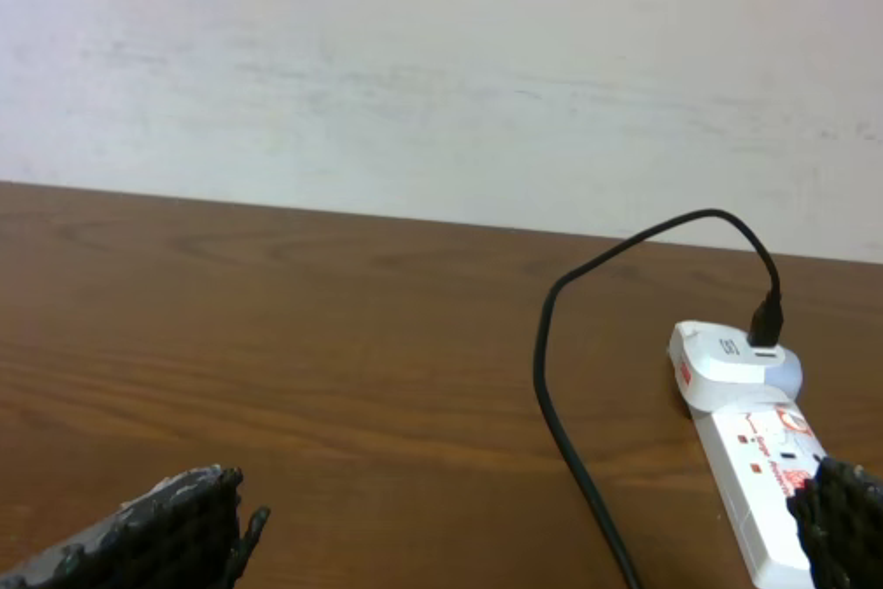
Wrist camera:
Looking at this frame, how far are the fingertips from the white adapter at (736, 378)?
[A] 183 cm [B] 27 cm [C] 97 cm [D] 51 cm
B
